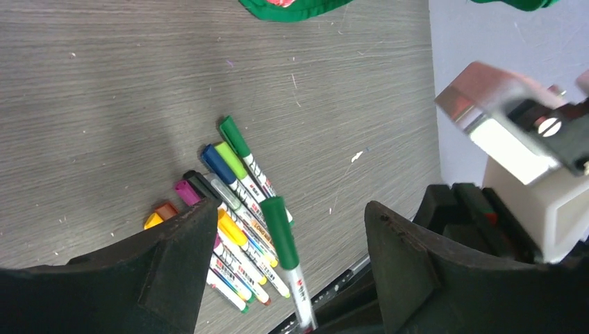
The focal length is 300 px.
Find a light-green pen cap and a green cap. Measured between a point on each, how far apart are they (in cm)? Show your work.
Light-green pen cap: at (224, 149), depth ≈ 27.5 cm
Green cap: at (273, 204), depth ≈ 14.5 cm
Offset across the image ≈ 6.4 cm
Depth offset = 27.5 − 14.5 = 13.0 cm
Straight-line distance = √(offset across the image² + depth offset²) = √(6.4² + 13.0²) = 14.5 cm
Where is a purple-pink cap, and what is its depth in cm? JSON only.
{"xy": [183, 188], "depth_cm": 25.1}
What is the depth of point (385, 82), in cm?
47.0
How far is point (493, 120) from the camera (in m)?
0.098
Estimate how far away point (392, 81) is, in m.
0.485
